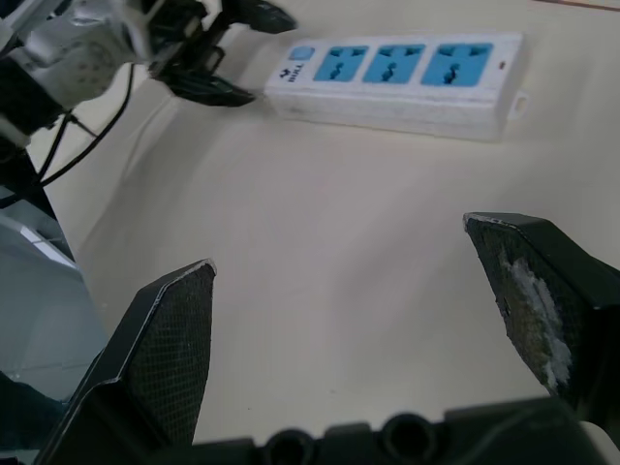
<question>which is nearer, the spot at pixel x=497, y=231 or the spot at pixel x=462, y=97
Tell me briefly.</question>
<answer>I'd say the spot at pixel x=497, y=231.</answer>
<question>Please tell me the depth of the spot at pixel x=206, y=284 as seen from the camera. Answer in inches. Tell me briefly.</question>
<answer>About 3.9 inches from the camera.</answer>
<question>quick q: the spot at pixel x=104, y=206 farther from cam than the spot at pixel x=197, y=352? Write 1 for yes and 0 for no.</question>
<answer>1</answer>
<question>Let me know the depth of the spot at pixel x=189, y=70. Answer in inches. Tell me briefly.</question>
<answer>Roughly 12.3 inches from the viewpoint.</answer>
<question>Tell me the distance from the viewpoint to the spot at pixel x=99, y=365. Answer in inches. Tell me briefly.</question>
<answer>The camera is 2.5 inches from the spot at pixel x=99, y=365.</answer>
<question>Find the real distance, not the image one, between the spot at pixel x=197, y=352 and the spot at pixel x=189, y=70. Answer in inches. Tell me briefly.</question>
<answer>About 11.4 inches apart.</answer>
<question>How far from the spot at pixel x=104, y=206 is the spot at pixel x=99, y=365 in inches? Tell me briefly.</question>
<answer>My estimate is 13.3 inches.</answer>
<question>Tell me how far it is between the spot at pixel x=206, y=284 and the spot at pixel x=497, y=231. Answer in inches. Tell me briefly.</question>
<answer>Approximately 2.8 inches.</answer>
